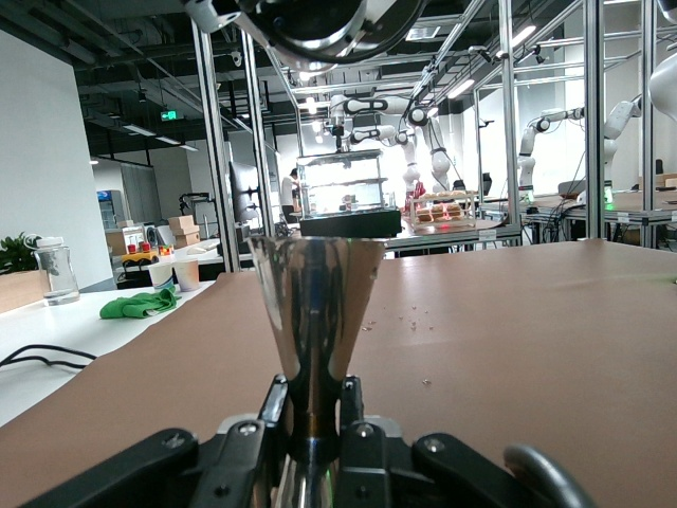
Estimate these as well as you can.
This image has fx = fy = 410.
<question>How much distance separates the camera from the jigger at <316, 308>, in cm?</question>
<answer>12.7</answer>
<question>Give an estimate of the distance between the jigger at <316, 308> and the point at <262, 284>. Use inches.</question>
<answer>0.8</answer>
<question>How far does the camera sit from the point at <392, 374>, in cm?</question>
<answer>48.6</answer>
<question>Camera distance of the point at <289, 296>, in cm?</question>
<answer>12.8</answer>
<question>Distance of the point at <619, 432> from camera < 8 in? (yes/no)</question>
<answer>No</answer>
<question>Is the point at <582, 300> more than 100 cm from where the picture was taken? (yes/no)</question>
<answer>No</answer>
